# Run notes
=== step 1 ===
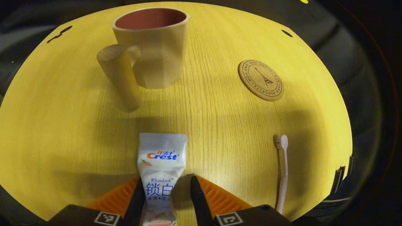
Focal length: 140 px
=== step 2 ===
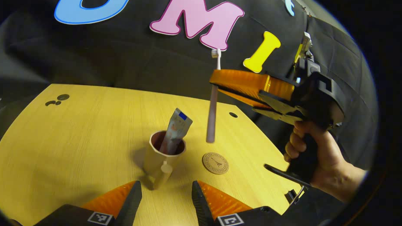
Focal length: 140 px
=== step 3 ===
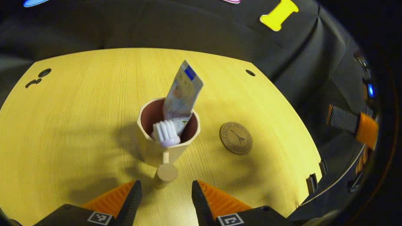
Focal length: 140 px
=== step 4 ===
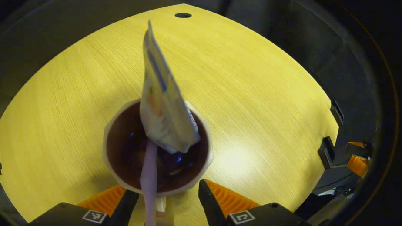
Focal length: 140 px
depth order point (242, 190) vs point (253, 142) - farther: point (253, 142)
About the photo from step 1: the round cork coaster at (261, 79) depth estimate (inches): 8
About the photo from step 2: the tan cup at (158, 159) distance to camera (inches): 9
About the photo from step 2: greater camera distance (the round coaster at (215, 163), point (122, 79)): point (122, 79)
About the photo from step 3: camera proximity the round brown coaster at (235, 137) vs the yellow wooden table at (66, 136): yellow wooden table
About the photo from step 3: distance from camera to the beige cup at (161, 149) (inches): 6
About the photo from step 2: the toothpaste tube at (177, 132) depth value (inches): 10
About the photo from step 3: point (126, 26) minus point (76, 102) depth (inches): 4
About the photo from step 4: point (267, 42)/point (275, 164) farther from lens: point (267, 42)
